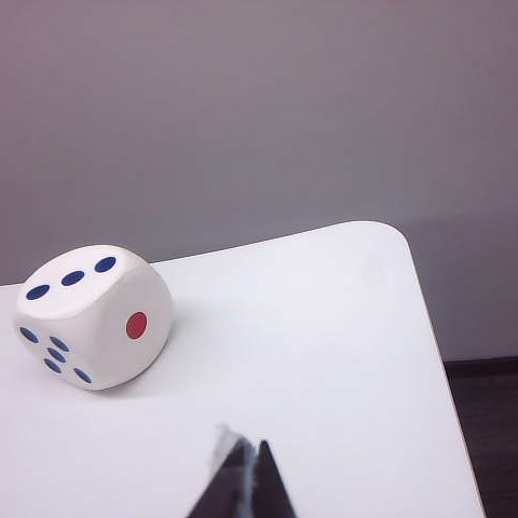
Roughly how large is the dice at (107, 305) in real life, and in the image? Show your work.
True size ~ 11.1 cm
Endpoints: (39, 362), (152, 269)
Size in pixels = sqrt((152 - 39)**2 + (362 - 269)**2) = 146 px
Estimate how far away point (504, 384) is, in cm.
119.4
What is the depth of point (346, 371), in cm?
35.0
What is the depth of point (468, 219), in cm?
86.6
